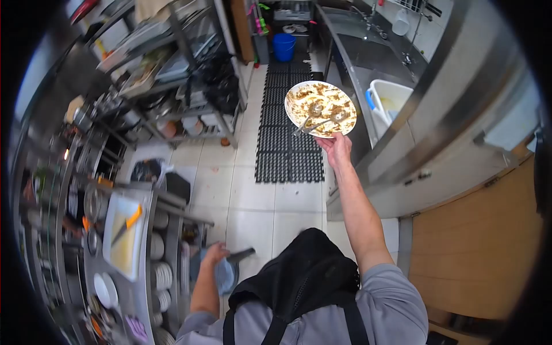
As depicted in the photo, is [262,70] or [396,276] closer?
[396,276]

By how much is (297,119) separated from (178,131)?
1.464 meters

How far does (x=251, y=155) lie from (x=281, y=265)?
1.413 metres

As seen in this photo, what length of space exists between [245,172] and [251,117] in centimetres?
62.4

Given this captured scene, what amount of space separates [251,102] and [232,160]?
0.764 metres

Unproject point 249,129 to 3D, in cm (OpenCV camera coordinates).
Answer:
(-31.2, -44.2, 177.1)

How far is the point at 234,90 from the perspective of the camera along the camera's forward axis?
3.455 feet

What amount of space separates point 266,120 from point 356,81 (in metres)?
1.163

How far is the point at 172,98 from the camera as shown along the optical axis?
1214 millimetres

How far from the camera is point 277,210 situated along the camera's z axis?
1455 millimetres

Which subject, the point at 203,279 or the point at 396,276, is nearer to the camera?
the point at 396,276

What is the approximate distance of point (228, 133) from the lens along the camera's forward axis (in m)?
1.531

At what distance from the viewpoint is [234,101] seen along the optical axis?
3.678 feet

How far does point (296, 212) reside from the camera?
1.446 meters

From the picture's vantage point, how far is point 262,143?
1693 millimetres

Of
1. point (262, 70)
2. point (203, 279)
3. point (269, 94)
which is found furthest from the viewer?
point (262, 70)

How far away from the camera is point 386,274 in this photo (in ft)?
0.754

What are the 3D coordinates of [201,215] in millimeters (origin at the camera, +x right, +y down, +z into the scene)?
(-698, 385, 1449)

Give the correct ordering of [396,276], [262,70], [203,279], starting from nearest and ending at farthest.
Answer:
[396,276] → [203,279] → [262,70]

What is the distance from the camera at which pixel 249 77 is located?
6.807 feet

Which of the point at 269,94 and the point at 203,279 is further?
the point at 269,94

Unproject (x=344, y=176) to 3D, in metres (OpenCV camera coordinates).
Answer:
(0.176, 0.011, 0.462)

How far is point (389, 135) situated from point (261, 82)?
1.948 meters
